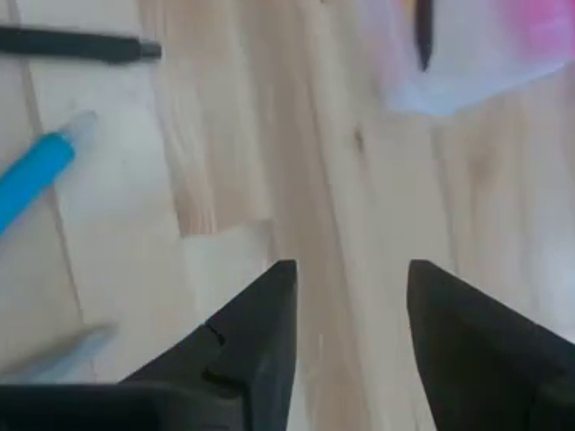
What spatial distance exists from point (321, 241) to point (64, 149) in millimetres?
122

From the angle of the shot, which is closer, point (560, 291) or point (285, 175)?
point (285, 175)

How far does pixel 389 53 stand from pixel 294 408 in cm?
17.6

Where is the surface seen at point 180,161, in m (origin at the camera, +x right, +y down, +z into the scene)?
(-0.045, -0.023, 0.215)

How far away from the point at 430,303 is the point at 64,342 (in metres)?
0.155

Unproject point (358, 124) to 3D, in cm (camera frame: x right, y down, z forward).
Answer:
(3.7, -4.8, 26.0)

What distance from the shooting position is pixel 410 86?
23.8cm

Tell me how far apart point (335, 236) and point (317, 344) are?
0.053 m

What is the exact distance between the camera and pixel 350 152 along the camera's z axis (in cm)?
25.8

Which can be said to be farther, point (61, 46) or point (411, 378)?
point (411, 378)

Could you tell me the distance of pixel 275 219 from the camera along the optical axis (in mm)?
237

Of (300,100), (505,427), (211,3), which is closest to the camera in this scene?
(505,427)

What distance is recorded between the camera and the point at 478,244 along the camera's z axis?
1.006 ft

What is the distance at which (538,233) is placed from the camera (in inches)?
13.22

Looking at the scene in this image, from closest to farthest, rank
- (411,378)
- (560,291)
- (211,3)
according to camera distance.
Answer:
1. (211,3)
2. (411,378)
3. (560,291)

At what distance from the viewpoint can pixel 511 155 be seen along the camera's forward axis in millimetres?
322

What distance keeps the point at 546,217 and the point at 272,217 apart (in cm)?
21.0

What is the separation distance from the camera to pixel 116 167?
20.2cm

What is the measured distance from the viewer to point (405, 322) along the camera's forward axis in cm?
27.8

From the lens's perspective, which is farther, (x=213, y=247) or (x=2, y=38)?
(x=213, y=247)

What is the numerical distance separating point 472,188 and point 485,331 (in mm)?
248

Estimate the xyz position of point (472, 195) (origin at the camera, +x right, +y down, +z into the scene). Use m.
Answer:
(0.112, -0.012, 0.303)

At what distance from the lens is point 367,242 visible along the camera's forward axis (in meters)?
0.264
